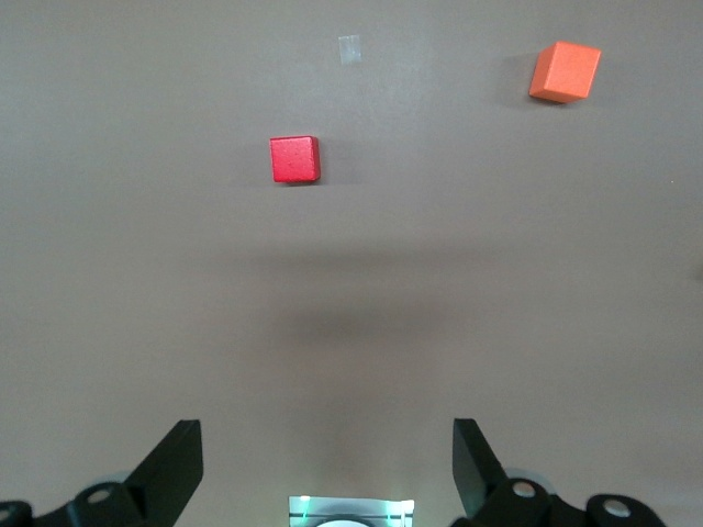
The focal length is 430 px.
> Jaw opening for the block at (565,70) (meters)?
0.062 meters
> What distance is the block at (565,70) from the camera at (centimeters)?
45.8 centimeters
